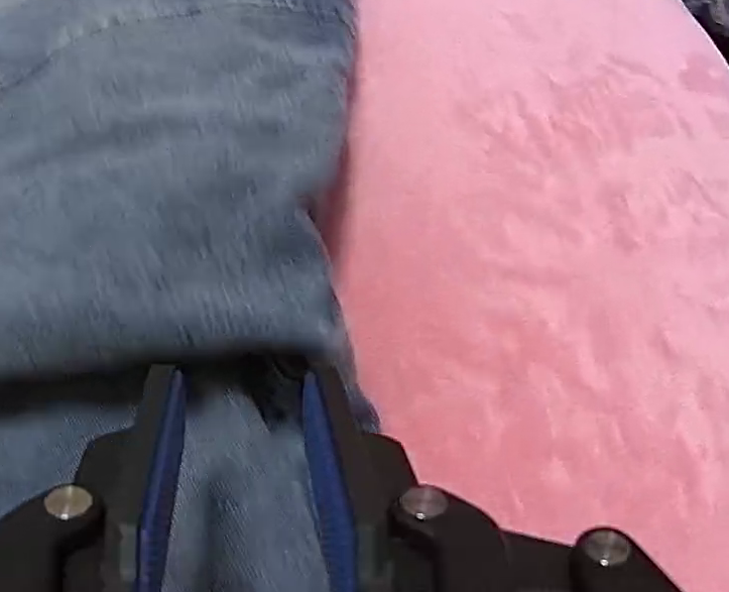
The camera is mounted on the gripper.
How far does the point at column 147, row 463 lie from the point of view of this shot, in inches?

Maybe 3.5 inches.

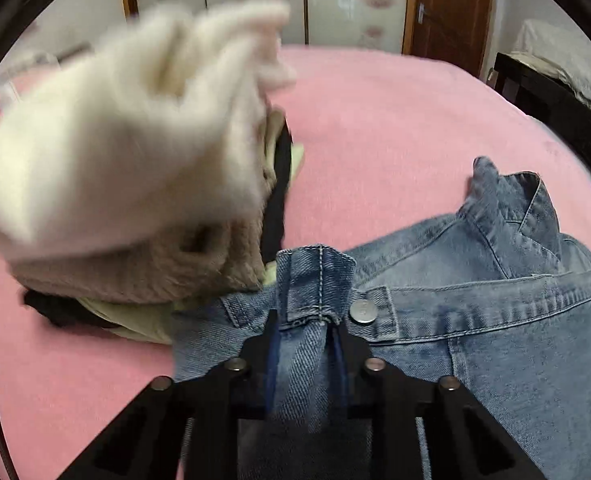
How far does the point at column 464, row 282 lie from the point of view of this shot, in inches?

Maybe 5.5 inches.

